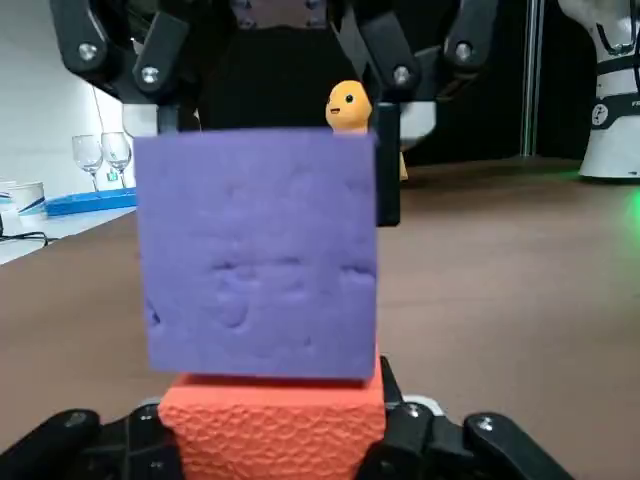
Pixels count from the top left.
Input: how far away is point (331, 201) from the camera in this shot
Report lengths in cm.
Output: approx. 9.1 cm
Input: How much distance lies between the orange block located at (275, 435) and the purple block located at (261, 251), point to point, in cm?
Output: approx. 4.8 cm
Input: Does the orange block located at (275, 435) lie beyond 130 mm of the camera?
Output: no
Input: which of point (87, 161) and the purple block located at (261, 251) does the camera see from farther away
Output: point (87, 161)
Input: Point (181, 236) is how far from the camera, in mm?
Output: approx. 94 mm
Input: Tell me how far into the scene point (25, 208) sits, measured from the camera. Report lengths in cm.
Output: approx. 89.1 cm
